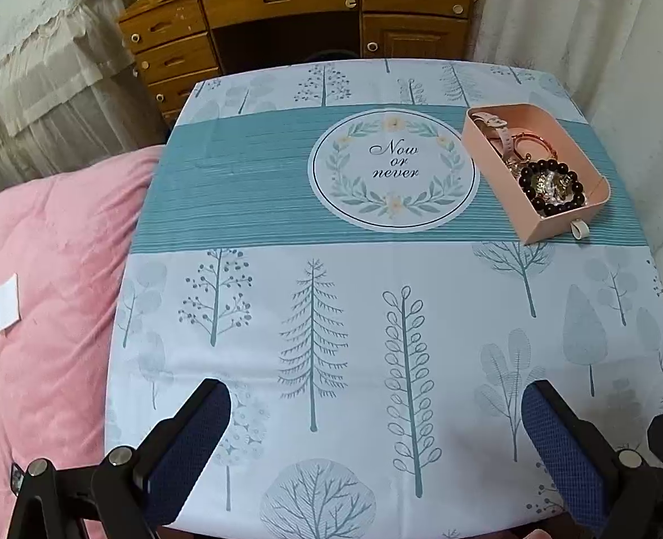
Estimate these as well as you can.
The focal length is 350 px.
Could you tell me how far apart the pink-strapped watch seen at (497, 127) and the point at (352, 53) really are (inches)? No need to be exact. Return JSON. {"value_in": 46}
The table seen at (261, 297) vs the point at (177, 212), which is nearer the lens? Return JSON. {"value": "table seen at (261, 297)"}
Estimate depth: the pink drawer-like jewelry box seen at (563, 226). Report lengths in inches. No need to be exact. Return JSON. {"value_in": 12}
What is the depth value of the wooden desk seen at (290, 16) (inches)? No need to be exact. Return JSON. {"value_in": 35}
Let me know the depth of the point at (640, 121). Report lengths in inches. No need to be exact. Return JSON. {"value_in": 12}
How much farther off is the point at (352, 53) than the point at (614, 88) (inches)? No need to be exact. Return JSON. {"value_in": 36}
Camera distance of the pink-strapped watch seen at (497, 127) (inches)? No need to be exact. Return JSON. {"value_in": 13}
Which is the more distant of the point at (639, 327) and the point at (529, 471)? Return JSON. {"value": "point at (639, 327)"}
